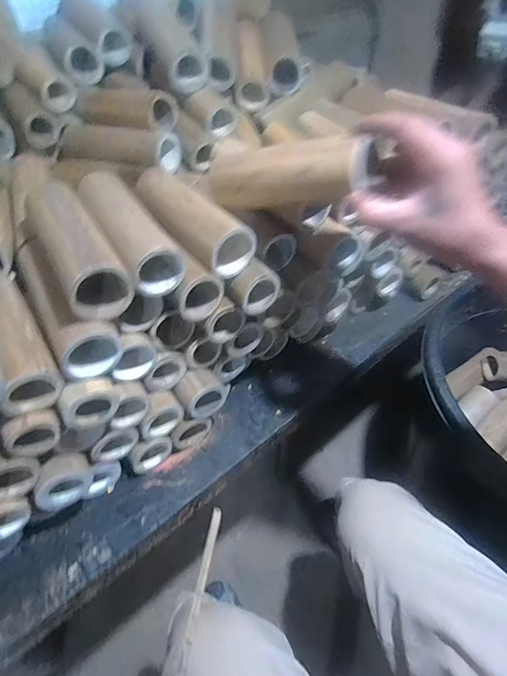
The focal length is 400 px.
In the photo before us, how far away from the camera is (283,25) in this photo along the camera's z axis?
0.665 metres

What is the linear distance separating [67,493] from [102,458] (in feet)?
0.163

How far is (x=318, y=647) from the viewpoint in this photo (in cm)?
80.0

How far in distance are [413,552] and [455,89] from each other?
4.306 ft

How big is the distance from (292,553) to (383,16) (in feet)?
4.768

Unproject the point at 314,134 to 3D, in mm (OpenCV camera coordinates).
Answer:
(81, -270, 525)

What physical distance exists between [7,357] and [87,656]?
0.772m

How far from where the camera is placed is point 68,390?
366 millimetres

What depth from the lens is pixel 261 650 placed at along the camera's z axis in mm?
392

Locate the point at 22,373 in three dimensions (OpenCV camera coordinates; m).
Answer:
(-0.191, 0.029, 0.328)

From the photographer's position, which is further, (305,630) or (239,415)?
(305,630)

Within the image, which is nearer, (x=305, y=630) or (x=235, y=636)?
(x=235, y=636)

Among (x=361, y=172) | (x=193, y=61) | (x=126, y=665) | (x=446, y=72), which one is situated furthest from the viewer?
(x=446, y=72)

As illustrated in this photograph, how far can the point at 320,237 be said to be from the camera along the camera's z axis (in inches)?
18.29

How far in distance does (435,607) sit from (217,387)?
32.5 cm

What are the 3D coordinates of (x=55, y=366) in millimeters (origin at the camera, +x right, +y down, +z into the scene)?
(-180, 26, 359)

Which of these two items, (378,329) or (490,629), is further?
(378,329)

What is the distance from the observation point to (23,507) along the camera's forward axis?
40.9 centimetres

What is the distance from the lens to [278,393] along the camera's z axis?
601 millimetres

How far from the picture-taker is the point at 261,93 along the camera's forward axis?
2.008ft

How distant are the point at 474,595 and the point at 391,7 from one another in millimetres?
1380

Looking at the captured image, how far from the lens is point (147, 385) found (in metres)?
0.459

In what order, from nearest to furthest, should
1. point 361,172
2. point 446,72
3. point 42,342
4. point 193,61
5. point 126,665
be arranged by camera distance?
point 361,172
point 42,342
point 193,61
point 126,665
point 446,72
